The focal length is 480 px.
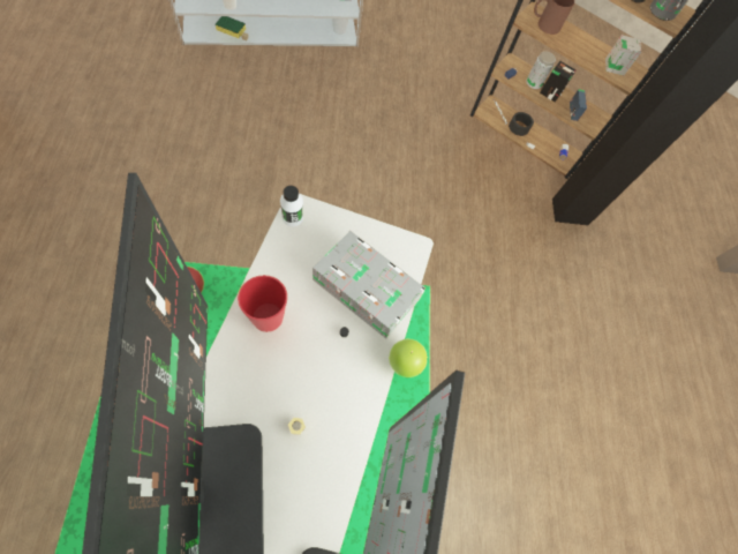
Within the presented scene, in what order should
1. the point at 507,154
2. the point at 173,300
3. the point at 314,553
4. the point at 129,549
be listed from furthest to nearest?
1. the point at 507,154
2. the point at 314,553
3. the point at 173,300
4. the point at 129,549

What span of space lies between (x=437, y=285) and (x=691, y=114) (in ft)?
3.120

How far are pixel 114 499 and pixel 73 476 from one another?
1280 millimetres

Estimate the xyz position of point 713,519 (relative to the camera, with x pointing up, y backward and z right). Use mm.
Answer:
(-796, -1552, 1131)

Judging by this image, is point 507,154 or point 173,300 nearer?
point 173,300

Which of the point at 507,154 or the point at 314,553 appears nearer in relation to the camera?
the point at 314,553

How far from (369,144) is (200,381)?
152.2cm

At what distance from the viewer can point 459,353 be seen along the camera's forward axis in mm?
1693

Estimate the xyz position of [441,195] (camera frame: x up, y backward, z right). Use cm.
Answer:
(33.7, -196.9, 30.0)

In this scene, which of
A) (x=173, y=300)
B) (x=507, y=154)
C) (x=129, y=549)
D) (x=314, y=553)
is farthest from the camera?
(x=507, y=154)

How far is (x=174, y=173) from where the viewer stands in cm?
187.1

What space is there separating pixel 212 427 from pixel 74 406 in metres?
0.956

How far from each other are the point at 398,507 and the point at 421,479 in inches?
3.59

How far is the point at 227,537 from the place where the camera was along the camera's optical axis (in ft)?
2.414

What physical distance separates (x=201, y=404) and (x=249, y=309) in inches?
7.83

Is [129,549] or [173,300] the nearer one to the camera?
[129,549]

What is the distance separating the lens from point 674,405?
170.1 centimetres

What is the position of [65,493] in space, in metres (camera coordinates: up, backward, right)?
(-0.623, -1.388, -0.875)

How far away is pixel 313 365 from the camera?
870 millimetres

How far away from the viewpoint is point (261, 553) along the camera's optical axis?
732 millimetres

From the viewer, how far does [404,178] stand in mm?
1985

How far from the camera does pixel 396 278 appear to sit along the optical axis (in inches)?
35.32

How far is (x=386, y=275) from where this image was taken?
89.8 centimetres
